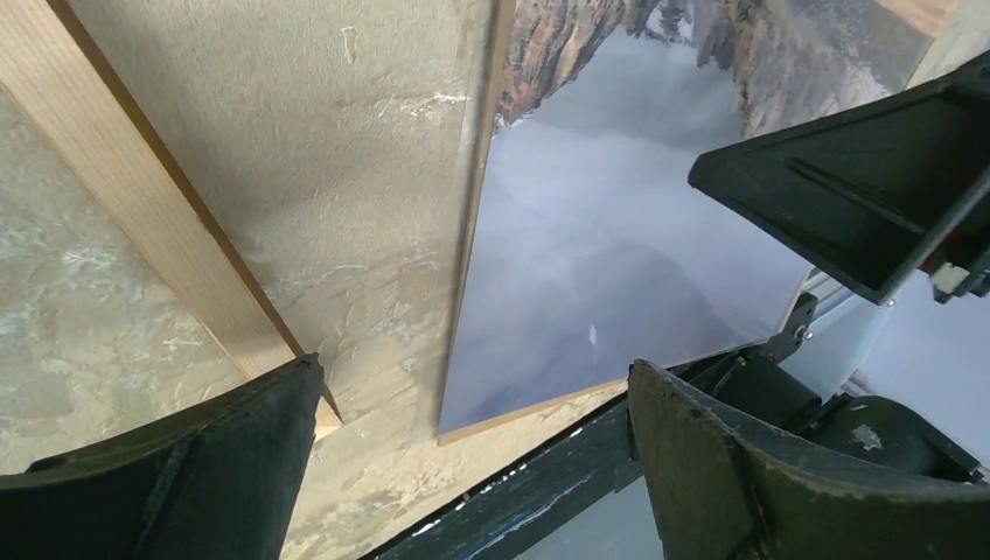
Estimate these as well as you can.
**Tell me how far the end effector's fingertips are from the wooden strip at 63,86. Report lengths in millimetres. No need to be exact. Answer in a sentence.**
The distance separating the wooden strip at 63,86 from the fingertips is 113 mm.

